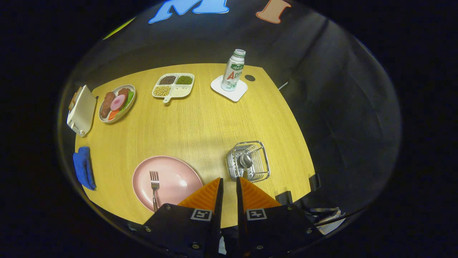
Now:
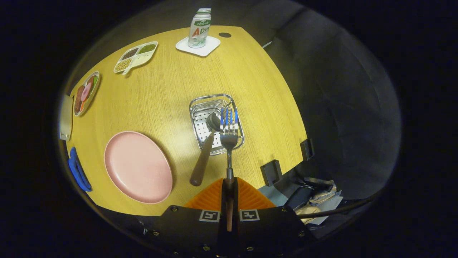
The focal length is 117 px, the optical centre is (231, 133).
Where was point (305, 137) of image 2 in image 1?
[313, 173]
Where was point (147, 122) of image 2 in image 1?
[186, 153]
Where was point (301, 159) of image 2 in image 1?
[309, 190]
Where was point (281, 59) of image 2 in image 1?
[294, 102]
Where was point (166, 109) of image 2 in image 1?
[204, 145]
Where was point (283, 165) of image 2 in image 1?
[294, 195]
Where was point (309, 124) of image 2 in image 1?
[317, 161]
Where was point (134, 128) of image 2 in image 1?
[171, 155]
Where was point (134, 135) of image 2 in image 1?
[173, 162]
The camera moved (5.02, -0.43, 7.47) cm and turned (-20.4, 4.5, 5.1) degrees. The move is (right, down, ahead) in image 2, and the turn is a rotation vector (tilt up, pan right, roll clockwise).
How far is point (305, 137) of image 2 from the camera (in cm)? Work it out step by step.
Same point in image 1: (313, 173)
Lens distortion: too large to triangulate
Depth ≈ 37.0 cm
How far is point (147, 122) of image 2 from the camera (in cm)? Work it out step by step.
Same point in image 1: (186, 153)
Lens distortion: too large to triangulate
Depth ≈ 23.0 cm
